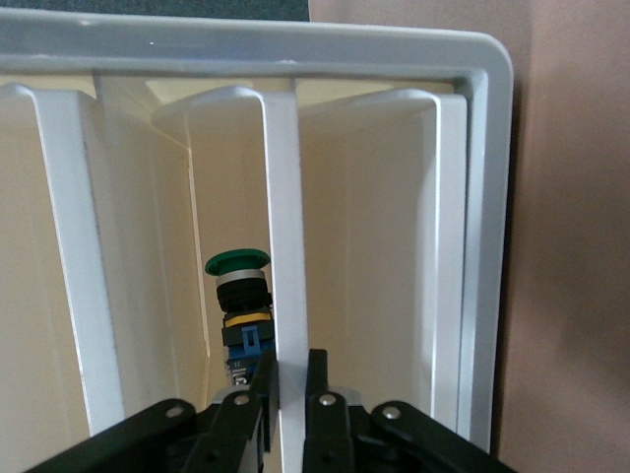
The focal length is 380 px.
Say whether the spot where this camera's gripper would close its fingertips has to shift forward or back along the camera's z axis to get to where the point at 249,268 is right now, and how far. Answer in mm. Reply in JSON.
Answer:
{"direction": "forward", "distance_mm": 54}

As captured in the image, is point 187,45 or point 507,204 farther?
point 507,204

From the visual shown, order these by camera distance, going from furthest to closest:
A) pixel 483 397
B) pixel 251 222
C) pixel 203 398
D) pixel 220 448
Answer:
pixel 251 222, pixel 203 398, pixel 483 397, pixel 220 448

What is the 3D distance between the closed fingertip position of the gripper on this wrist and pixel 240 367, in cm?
4.3

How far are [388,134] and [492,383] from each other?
13.0 cm

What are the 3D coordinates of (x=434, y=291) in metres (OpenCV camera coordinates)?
(0.050, 0.022, 0.163)

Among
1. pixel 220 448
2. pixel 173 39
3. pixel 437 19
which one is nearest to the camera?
pixel 220 448

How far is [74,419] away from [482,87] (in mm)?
284

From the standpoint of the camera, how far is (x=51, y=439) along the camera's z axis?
226 millimetres

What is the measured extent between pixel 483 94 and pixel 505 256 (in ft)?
0.22

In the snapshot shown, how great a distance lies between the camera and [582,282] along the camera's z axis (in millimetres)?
124

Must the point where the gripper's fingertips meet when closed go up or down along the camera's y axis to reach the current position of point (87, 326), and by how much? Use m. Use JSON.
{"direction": "up", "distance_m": 0.034}

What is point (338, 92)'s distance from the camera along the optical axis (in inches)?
5.88

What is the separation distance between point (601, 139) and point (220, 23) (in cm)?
12.1

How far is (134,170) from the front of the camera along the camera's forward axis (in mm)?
165

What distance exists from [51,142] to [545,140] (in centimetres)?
16.3

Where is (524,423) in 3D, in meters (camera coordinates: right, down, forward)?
(0.083, 0.073, 0.152)

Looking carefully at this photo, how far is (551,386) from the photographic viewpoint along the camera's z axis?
0.451 feet

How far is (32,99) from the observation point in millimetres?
112

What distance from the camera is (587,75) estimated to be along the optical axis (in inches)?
4.66

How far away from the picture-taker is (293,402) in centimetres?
14.8

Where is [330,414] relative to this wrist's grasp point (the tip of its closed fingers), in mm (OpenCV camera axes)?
(14, -12, -54)

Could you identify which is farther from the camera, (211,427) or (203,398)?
(203,398)

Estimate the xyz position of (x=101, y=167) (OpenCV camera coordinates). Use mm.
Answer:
(-73, -25, 128)

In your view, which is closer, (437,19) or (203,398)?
(437,19)

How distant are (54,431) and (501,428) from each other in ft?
0.81

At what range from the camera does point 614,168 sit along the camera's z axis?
4.39 inches
